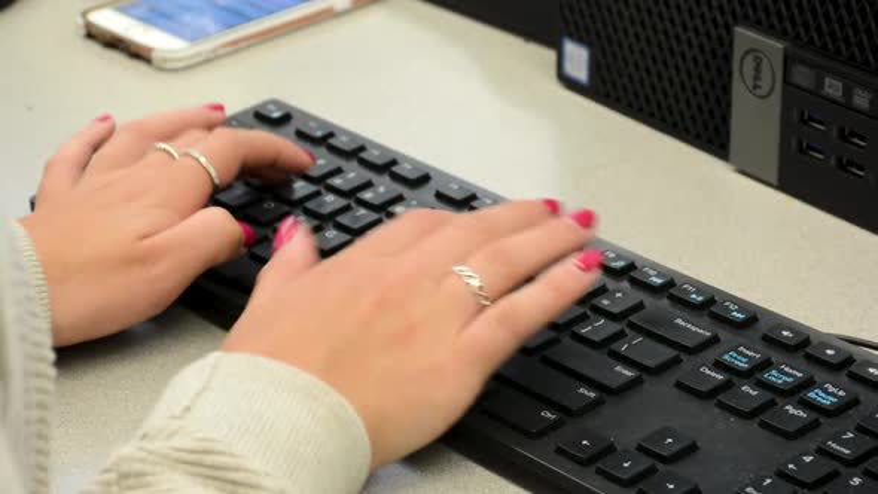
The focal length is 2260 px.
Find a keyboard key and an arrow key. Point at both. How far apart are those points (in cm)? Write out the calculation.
Keyboard key: pixel (549, 386), depth ~ 76.1 cm
Arrow key: pixel (667, 445), depth ~ 72.4 cm
Offset across the image ~ 4.0 cm
Depth offset = 76.1 - 72.4 = 3.7 cm
Total distance = sqrt(offset across the image**2 + depth offset**2) = sqrt(4.0**2 + 3.7**2) = 5.4 cm
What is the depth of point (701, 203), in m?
0.92
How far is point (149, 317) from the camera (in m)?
0.84
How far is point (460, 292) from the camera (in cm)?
78.9
